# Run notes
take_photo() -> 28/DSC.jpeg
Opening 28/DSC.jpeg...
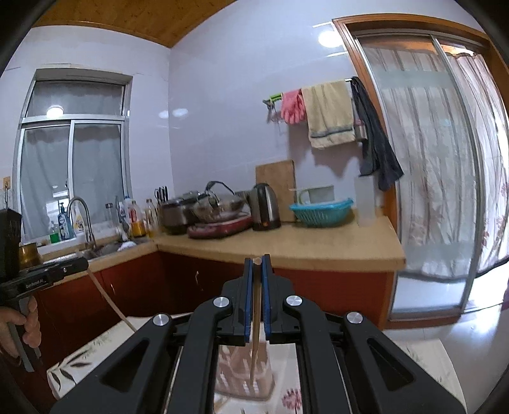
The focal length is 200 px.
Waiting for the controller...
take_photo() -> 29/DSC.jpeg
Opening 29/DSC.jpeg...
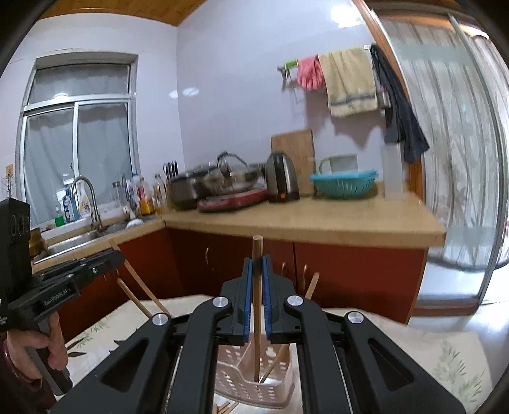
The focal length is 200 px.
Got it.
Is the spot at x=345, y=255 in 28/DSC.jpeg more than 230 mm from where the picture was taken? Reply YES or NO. YES.
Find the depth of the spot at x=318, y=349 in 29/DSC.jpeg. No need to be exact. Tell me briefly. Estimated at 52 mm.
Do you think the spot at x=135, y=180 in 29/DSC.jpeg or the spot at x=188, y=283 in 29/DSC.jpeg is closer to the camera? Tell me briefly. It looks like the spot at x=188, y=283 in 29/DSC.jpeg is nearer.
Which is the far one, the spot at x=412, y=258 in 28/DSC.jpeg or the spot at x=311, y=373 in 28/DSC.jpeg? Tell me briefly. The more distant is the spot at x=412, y=258 in 28/DSC.jpeg.
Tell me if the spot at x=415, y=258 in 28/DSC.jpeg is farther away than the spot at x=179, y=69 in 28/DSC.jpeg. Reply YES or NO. NO.
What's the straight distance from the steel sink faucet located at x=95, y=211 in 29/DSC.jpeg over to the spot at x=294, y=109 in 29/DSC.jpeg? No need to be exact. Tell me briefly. Looks like 1370 mm.
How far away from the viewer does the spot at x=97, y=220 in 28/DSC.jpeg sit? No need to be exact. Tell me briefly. Roughly 1216 mm.
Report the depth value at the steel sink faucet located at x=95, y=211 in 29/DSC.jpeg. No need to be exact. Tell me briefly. Depth: 939 mm.
